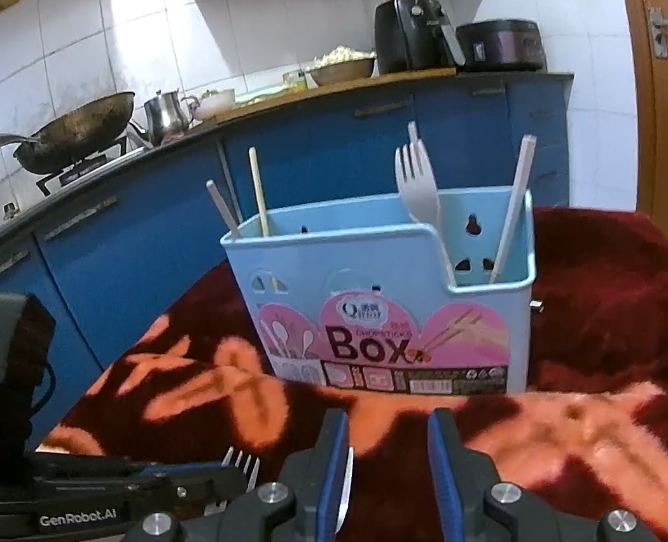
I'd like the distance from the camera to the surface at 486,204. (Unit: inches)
8.9 inches
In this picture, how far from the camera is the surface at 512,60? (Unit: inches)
43.0 inches
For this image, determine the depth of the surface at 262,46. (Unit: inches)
43.9 inches
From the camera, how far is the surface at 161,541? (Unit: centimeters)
5.9 centimeters
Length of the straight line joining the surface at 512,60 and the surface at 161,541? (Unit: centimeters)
143.8 centimeters
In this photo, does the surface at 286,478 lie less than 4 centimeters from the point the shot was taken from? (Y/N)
N
